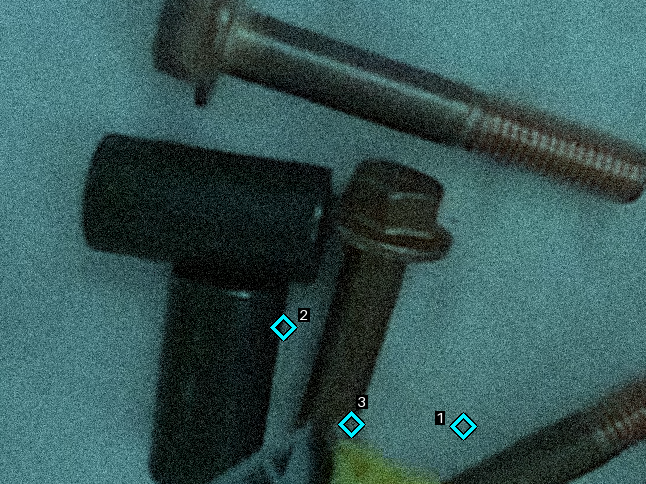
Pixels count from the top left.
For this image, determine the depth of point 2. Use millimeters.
174 millimetres
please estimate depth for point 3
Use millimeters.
174 millimetres
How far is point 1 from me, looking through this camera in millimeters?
174 millimetres
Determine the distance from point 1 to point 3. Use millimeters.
19 millimetres
